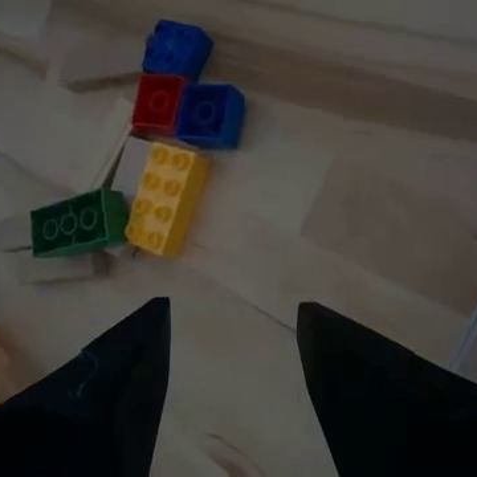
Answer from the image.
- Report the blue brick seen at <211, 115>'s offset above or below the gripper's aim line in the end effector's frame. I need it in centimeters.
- The gripper should go 3.6 cm up.
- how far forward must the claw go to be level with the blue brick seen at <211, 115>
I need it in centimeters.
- I'd say 15.8 cm.
